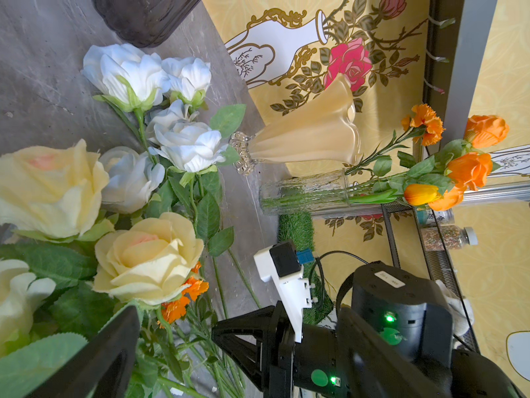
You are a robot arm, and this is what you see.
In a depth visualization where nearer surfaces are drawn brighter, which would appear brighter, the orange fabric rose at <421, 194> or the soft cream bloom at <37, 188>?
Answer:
the soft cream bloom
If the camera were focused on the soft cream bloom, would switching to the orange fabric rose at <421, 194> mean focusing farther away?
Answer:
yes
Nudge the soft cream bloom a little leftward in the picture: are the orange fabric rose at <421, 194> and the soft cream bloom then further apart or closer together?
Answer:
further apart
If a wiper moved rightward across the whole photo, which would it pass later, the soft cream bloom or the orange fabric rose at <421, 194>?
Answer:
the orange fabric rose
